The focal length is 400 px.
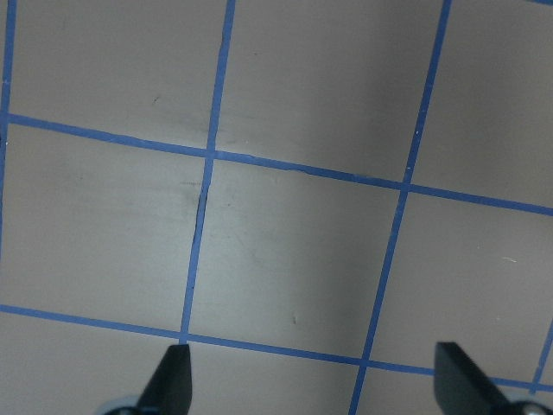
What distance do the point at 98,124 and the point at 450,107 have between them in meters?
0.416

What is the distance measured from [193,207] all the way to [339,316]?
0.234m

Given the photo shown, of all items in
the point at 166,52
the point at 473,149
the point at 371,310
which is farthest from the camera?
the point at 371,310

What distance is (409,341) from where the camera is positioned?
52.9 cm

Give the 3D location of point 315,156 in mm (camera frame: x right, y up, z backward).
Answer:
(43, 60, -482)

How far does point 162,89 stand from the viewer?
0.463 m

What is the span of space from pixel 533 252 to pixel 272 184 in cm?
34.6

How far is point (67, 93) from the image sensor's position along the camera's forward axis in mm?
461

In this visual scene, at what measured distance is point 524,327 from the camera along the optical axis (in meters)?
0.529

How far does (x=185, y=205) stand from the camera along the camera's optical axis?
0.488m

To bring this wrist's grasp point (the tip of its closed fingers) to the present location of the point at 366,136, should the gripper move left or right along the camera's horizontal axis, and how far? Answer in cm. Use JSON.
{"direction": "right", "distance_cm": 9.2}

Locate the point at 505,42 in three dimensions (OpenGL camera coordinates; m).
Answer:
(0.262, 0.191, -0.464)

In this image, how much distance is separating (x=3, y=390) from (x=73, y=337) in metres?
0.125

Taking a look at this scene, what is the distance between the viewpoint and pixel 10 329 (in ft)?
1.674

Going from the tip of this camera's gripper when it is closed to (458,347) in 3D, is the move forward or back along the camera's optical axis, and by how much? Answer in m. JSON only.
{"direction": "back", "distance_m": 0.023}

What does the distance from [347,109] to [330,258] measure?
0.607 ft

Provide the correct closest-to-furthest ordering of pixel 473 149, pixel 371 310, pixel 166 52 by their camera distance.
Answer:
pixel 166 52 → pixel 473 149 → pixel 371 310

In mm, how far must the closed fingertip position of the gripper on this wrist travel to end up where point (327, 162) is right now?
345

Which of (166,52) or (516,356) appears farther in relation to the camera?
(516,356)

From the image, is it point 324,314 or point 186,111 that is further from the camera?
point 324,314

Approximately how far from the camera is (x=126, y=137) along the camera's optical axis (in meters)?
0.471

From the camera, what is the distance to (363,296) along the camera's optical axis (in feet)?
1.692

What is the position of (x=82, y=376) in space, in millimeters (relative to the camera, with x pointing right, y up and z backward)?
(-261, -224, -525)

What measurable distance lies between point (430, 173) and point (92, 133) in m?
0.408

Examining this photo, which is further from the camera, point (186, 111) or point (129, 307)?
point (129, 307)

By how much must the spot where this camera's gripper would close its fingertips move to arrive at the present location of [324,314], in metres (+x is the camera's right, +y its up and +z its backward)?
(0.045, -0.081, -0.358)

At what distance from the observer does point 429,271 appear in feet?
1.680
